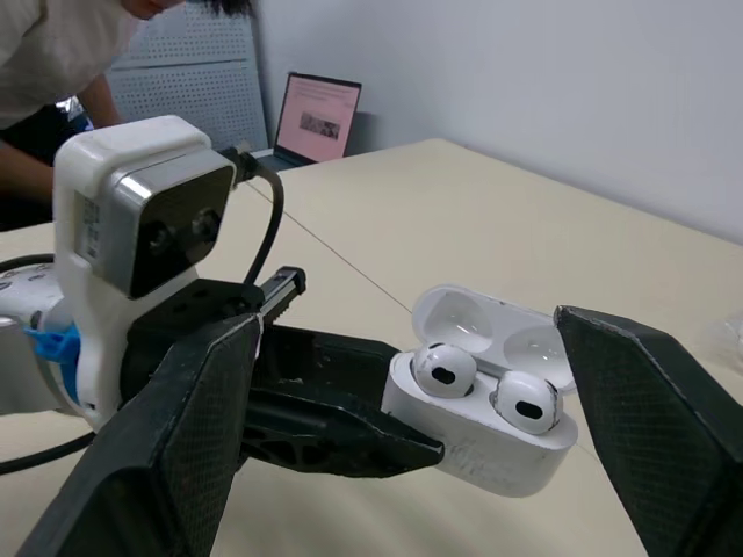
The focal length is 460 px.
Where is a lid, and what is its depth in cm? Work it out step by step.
Pixel: (506, 335)
Edges: (485, 373), (508, 303)
Size in pixels = sqrt((508 - 485)^2 + (373 - 303)^2) = 74 px
Actual size ≈ 2.1 cm
Distance from the camera = focal length * actual size / size in pixels = 460 * 2.1 / 74 = 13.1 cm
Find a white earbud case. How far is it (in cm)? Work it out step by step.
Pixel: (506, 461)
Edges: (453, 475), (523, 308)
Size in pixels = sqrt((523 - 453)^2 + (475 - 308)^2) = 181 px
Actual size ≈ 5.0 cm
Distance from the camera = focal length * actual size / size in pixels = 460 * 5.0 / 181 = 12.7 cm
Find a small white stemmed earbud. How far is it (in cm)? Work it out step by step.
Pixel: (445, 370)
Edges: (412, 371), (476, 371)
Size in pixels = 476 - 412 = 64 px
Actual size ≈ 1.7 cm
Distance from the camera = focal length * actual size / size in pixels = 460 * 1.7 / 64 = 12.2 cm
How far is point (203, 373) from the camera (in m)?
0.070
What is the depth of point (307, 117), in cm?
108.0
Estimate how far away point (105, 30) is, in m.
0.858
